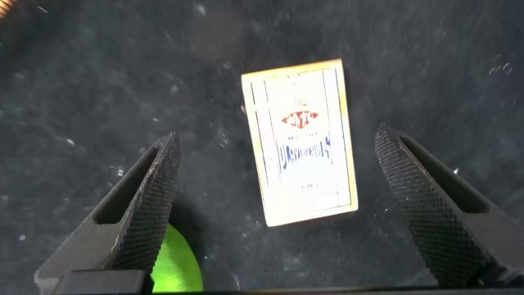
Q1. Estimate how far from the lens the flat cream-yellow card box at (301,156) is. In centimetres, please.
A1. I'd estimate 16.7 centimetres.

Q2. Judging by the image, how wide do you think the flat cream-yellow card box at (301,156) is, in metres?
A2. I'd put it at 0.062 metres.

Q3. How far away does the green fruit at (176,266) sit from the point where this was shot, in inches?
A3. Roughly 5.7 inches from the viewpoint.

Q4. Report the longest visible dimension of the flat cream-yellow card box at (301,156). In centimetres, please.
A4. Maybe 9.8 centimetres.

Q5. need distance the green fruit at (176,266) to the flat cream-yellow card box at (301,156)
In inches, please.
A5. It's about 3.8 inches.

